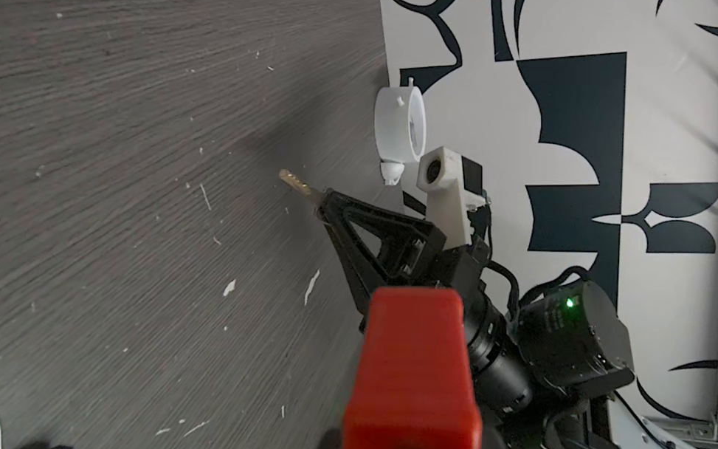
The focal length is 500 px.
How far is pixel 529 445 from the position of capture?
14.22 inches

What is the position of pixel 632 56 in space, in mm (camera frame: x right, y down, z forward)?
(339, -195, 568)

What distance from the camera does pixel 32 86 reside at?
7.75 inches

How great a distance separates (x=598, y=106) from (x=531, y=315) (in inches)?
15.09

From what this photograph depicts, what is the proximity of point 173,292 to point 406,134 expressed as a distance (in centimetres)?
34.8

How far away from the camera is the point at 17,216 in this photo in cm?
19.5

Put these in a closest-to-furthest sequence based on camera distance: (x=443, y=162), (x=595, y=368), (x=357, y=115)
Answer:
1. (x=595, y=368)
2. (x=443, y=162)
3. (x=357, y=115)

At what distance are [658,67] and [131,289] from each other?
23.89 inches

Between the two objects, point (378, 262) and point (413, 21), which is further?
point (413, 21)

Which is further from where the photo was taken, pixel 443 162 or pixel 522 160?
pixel 522 160

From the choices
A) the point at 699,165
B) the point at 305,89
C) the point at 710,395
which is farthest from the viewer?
the point at 710,395

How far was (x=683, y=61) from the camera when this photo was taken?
0.551m

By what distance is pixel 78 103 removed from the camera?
215mm

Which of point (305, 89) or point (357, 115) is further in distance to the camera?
point (357, 115)

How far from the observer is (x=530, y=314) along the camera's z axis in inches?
13.46

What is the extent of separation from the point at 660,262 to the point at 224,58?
0.633m

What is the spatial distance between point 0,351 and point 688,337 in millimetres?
792

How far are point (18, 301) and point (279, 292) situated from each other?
0.190 metres

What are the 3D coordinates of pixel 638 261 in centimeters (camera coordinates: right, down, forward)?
(39.7, 4.8, 67.0)

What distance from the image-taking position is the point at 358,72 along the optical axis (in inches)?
20.18

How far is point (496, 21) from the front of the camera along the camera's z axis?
604 mm

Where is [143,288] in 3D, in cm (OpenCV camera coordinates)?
(-10.2, 2.7, 25.3)

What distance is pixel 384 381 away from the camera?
0.082m
